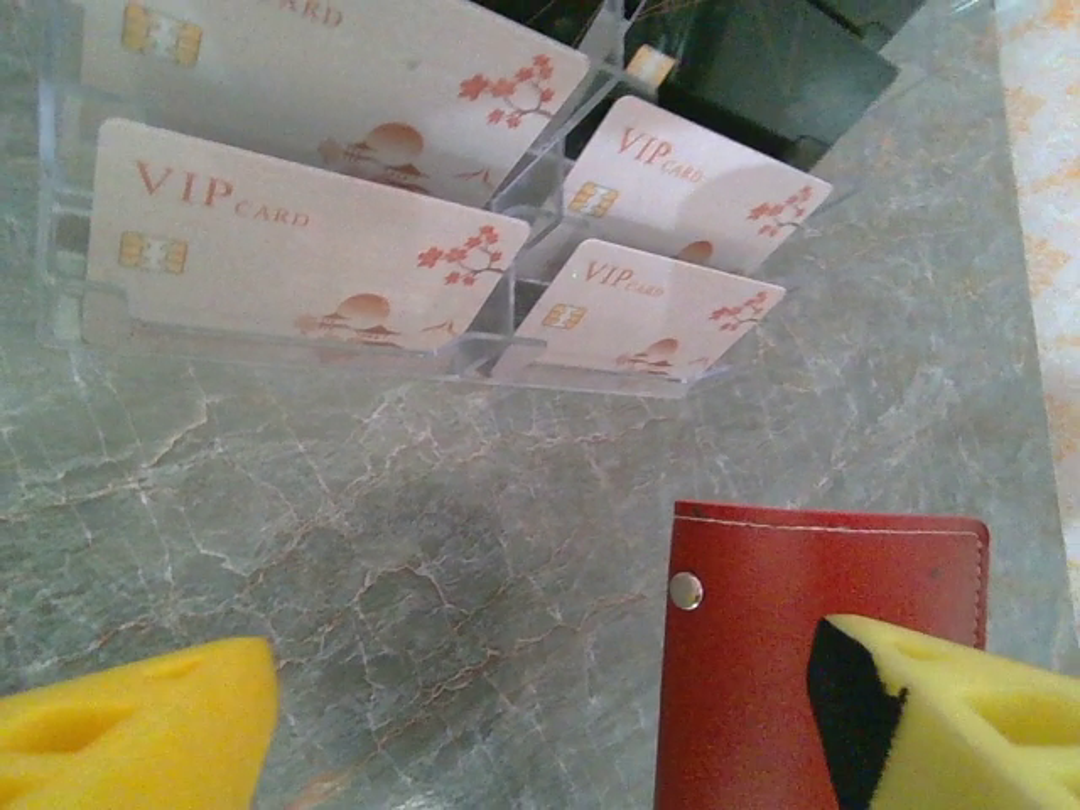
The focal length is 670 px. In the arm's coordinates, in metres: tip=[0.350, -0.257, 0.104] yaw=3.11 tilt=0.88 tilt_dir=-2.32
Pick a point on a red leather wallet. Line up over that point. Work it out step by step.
Red leather wallet: pixel (763, 572)
Going straight down, the gripper lands at: (317, 596)
Error right in the image ≈ 0.047 m
Error up in the image ≈ 0.008 m
Image right, in the arm's axes = (cos(yaw), sin(yaw)) = (cos(3.11), sin(3.11)) = (-1.000, 0.032)
Image up, in the arm's axes = (-sin(yaw), cos(yaw)) = (-0.032, -1.000)
Move = error right * image right + error up * image up = 0.047 * (-1.000, 0.032) + 0.008 * (-0.032, -1.000) = (-0.047, -0.006) m
Goal = tip + move = (0.350, -0.257) + (-0.047, -0.006) = (0.303, -0.263) m
Length of the move = sqrt((-0.047)^2 + (-0.006)^2) = 0.047 m
Lined up before moving (within 0.02 m)? 0.047 >= 0.02, so no
